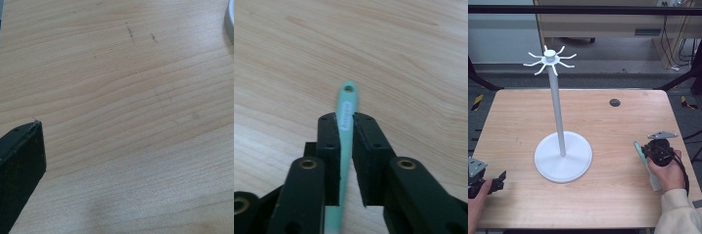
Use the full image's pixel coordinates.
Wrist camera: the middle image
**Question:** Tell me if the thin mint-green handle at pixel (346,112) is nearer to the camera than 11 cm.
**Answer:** no

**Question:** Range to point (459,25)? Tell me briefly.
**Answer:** Depth: 23.1 cm.

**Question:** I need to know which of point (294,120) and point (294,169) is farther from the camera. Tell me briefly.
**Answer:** The farther one is point (294,120).

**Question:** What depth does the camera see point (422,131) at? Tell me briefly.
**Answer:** Depth: 17.0 cm.

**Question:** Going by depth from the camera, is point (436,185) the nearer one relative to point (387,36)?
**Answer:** yes

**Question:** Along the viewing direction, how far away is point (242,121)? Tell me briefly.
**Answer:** Estimated at 15.0 cm.

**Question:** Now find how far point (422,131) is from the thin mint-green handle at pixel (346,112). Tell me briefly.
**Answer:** About 6.1 cm apart.

